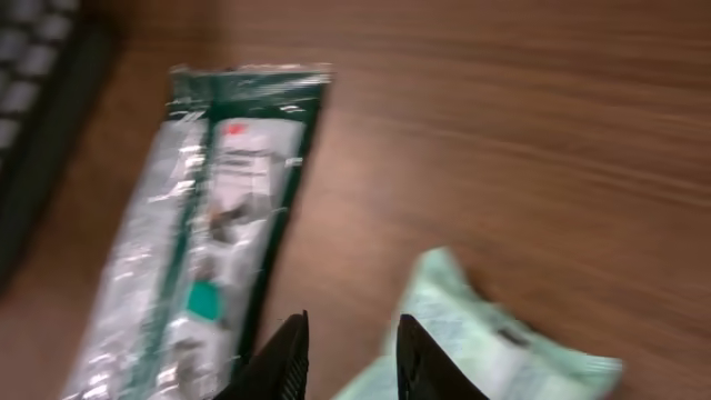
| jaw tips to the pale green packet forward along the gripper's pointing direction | 3.1 centimetres. |
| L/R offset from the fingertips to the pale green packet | Right 7.4 centimetres. |
